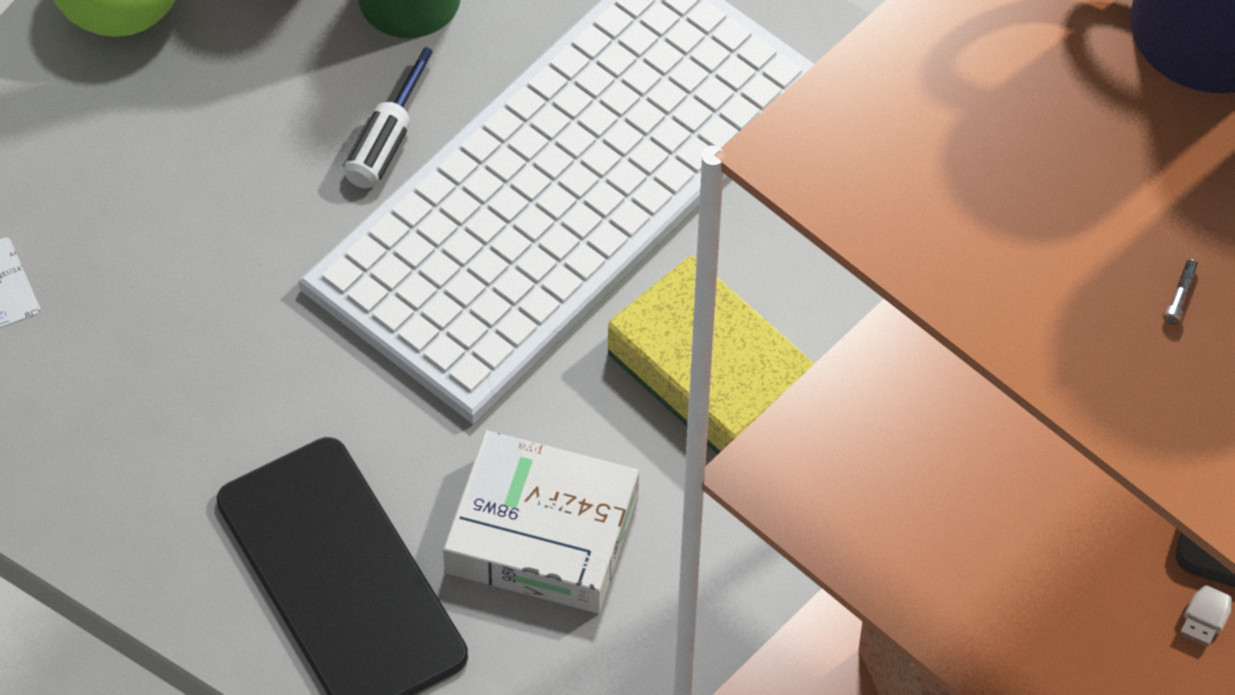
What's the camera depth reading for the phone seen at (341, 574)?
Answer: About 2.12m
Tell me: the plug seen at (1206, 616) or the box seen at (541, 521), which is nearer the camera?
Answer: The plug
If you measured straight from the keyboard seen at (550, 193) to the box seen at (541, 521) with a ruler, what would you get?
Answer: About 0.21m
